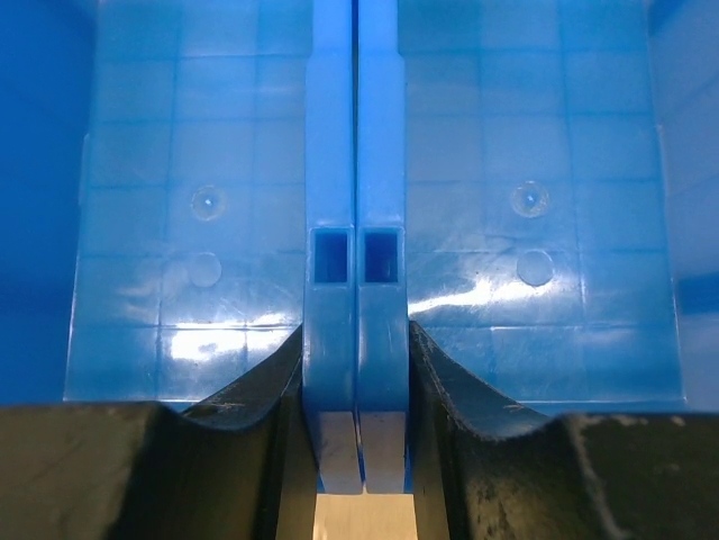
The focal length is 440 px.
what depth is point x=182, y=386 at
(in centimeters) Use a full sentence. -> Measured from the camera, point x=182, y=386 is 19.9 centimeters away.
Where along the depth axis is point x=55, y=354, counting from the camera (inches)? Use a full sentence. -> Relative to the camera, point x=55, y=354 sits at a depth of 7.7 inches.
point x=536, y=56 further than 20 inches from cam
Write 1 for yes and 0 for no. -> 0
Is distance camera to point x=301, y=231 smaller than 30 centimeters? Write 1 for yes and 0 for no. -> 1
